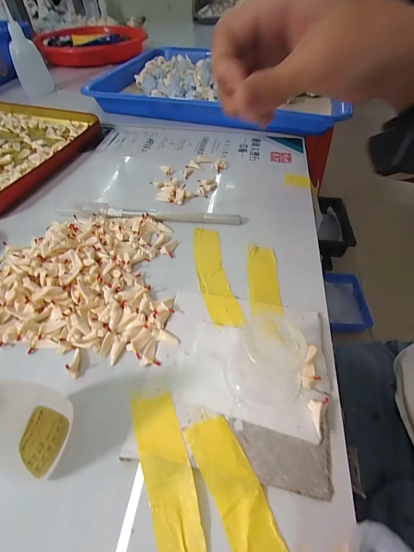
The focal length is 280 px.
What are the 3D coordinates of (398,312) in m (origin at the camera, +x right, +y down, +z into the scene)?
(0.725, 0.139, 1.058)

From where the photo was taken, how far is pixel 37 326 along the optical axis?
164 mm

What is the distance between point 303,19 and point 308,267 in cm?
14.2

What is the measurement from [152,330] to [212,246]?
3.28 inches

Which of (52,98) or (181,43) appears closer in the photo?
(52,98)

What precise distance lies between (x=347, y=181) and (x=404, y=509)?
1.24m

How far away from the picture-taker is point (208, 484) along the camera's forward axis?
0.384ft

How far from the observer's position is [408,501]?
23.1 cm

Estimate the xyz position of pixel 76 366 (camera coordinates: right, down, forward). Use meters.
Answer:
(-0.071, 0.049, 0.152)

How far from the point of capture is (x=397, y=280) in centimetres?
110.1

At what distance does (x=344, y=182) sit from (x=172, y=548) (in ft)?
4.50

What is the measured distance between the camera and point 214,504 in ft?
0.37

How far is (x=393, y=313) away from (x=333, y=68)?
1.14 metres

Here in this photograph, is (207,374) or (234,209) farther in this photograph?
(234,209)

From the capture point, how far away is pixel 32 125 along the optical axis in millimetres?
352

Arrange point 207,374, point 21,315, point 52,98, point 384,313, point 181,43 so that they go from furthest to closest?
point 384,313 → point 181,43 → point 52,98 → point 21,315 → point 207,374

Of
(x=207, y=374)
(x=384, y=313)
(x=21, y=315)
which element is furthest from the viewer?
(x=384, y=313)

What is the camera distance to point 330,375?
0.15m

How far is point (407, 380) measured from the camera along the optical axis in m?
0.28

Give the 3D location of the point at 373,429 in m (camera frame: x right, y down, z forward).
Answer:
(0.166, 0.153, 0.279)

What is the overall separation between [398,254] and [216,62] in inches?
47.82

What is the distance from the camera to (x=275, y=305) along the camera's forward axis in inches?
6.91

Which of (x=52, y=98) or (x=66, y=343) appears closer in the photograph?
(x=66, y=343)
